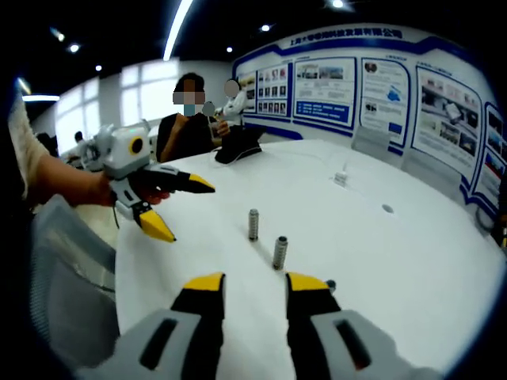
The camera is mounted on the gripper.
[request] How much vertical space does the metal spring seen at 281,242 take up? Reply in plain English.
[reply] It stands 54 mm high.
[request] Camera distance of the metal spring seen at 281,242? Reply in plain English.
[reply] It's roughly 195 mm from the lens.
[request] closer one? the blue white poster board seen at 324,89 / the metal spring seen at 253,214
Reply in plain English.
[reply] It looks like the metal spring is nearer.
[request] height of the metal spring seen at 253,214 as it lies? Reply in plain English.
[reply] It's 56 mm tall.
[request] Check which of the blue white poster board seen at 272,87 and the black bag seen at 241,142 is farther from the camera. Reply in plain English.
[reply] That's the blue white poster board.
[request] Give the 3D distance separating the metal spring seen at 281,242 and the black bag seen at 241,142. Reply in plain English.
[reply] Approximately 517 mm.
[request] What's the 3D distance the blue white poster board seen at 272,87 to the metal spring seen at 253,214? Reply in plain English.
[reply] Looks like 3408 mm.
